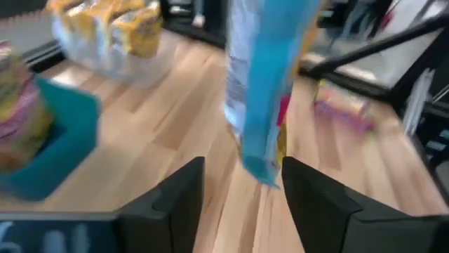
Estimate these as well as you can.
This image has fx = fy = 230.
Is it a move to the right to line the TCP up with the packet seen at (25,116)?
Nope.
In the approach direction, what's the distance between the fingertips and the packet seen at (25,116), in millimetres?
141mm.
